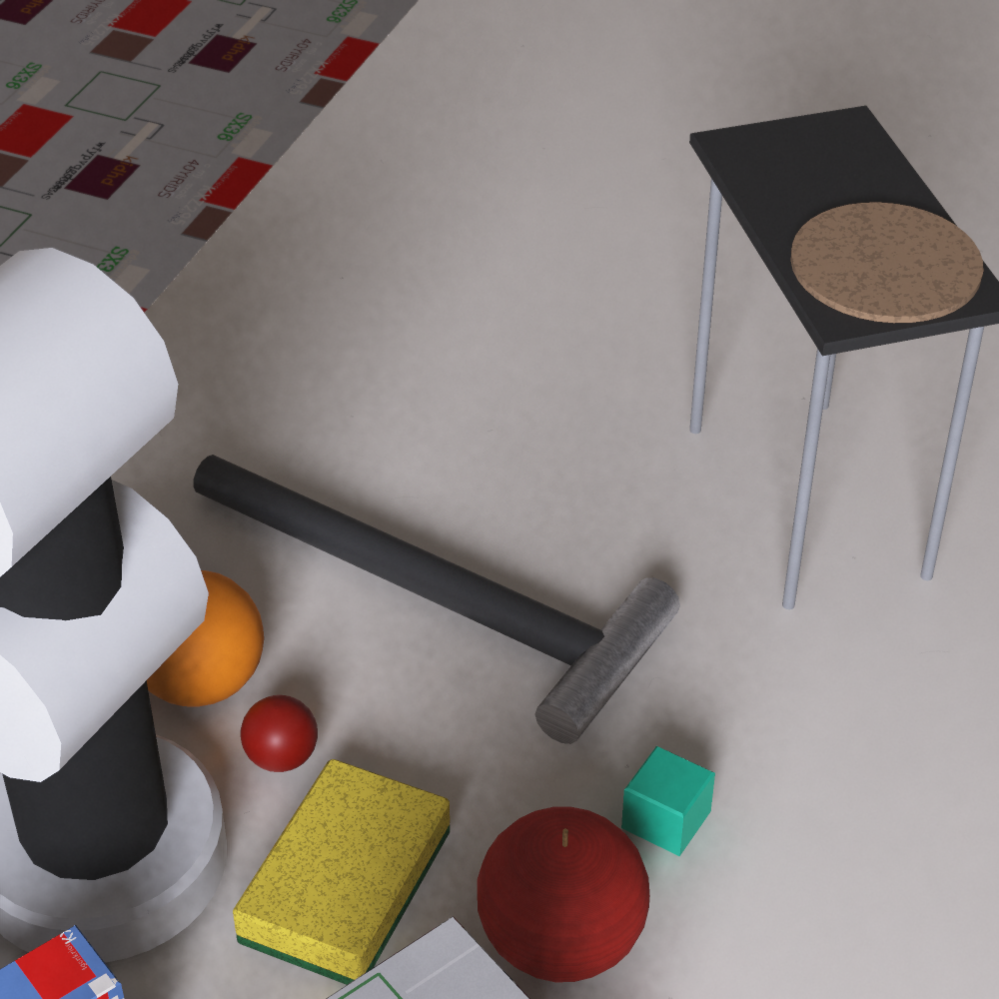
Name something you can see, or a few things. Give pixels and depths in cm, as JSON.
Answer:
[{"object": "hammer", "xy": [467, 594], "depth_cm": 114.4}, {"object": "ball", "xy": [279, 733], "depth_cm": 105.4}]

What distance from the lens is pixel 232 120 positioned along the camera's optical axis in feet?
9.891

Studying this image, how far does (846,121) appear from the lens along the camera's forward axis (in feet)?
3.796

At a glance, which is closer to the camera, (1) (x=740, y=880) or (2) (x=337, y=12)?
(1) (x=740, y=880)

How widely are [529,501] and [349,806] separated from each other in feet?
0.873

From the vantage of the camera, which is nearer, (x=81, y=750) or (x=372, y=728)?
(x=81, y=750)

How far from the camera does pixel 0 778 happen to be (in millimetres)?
1033

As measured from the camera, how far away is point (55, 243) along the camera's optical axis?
2796 mm

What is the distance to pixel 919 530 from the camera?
1.213 meters

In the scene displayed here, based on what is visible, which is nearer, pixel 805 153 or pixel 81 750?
pixel 81 750

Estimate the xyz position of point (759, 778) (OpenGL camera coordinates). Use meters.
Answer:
(0.135, -0.145, -1.079)

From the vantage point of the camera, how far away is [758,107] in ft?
5.060

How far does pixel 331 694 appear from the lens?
112.0 cm

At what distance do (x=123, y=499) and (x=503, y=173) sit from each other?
636 millimetres

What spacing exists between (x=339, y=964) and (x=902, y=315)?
1.364 feet

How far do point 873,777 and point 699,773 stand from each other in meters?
0.103

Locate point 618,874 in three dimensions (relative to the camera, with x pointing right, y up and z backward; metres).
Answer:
(0.055, -0.172, -0.951)

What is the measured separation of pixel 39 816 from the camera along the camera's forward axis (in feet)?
3.151
